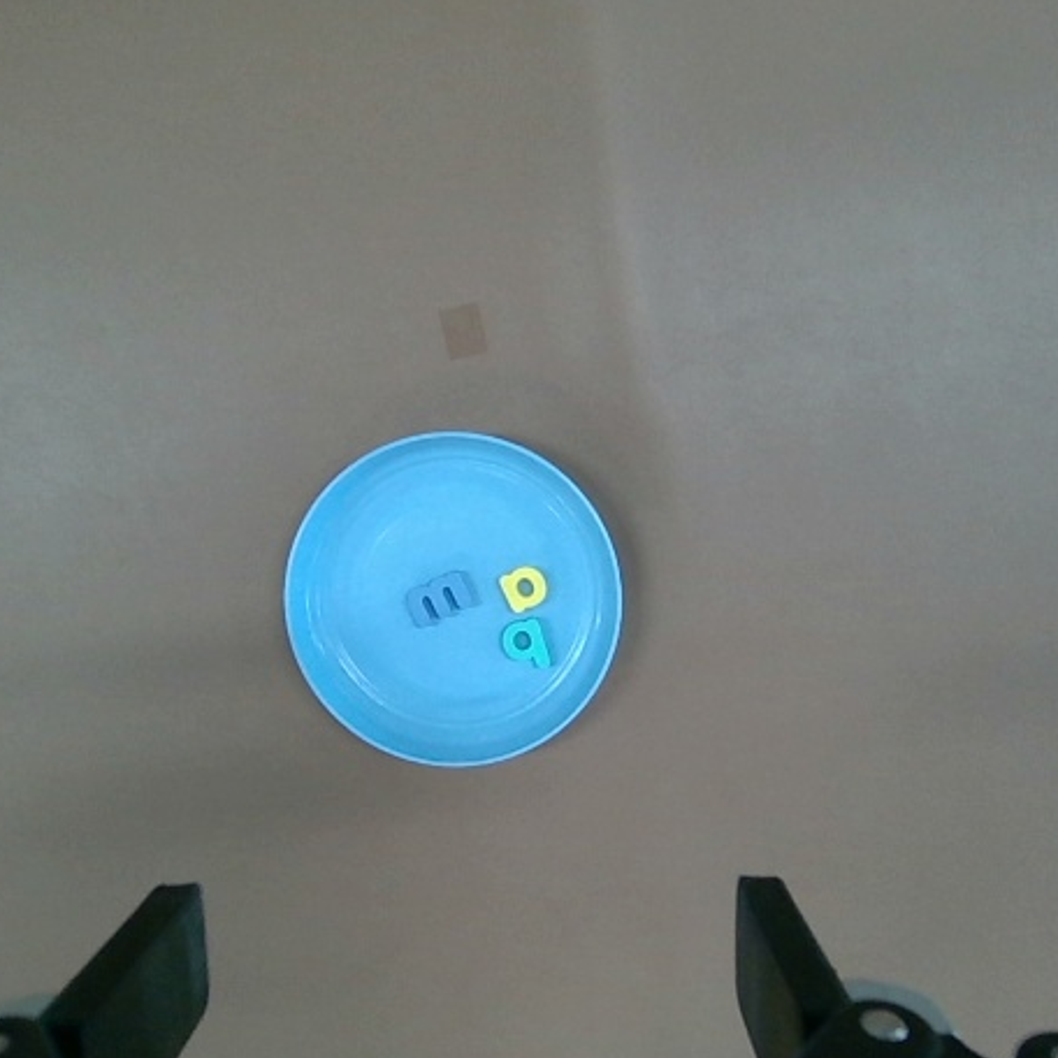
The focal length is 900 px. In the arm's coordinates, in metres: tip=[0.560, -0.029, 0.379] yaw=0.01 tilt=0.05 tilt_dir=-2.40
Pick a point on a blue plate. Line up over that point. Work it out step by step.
Blue plate: at (455, 581)
Spot straight below the gripper: (538, 585)
Gap right in the picture: about -0.049 m
Gap up in the picture: about 0.003 m
Picture right, in the arm's axes = (cos(yaw), sin(yaw)) = (cos(0.01), sin(0.01)) = (1.000, 0.010)
Picture up, in the arm's axes = (-sin(yaw), cos(yaw)) = (-0.010, 1.000)
Move = gap right * picture right + gap up * picture up = -0.049 * (1.000, 0.010) + 0.003 * (-0.010, 1.000) = (-0.049, 0.003) m
New position = tip + move = (0.560, -0.029) + (-0.049, 0.003) = (0.511, -0.026) m
Length of the move = sqrt((-0.049)^2 + 0.003^2) = 0.049 m
Lined up already (within 0.02 m)? 0.049 >= 0.02, so no
